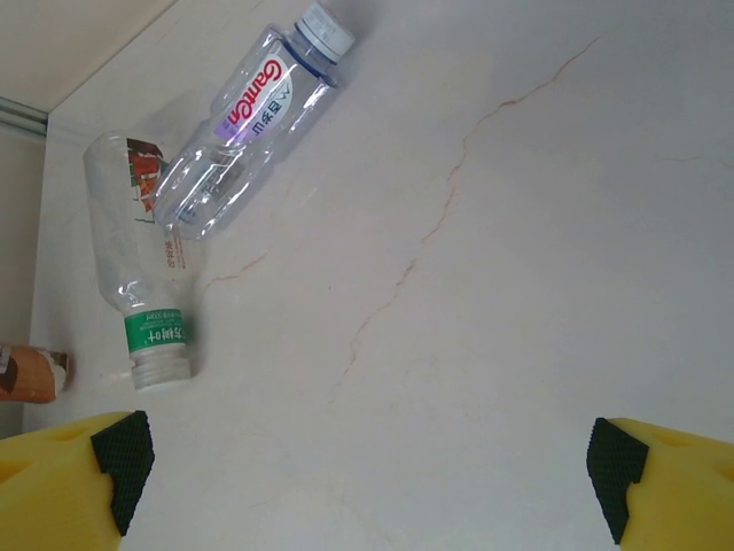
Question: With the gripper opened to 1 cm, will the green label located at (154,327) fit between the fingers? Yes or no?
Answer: no

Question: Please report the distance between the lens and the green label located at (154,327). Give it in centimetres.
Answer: 33.2

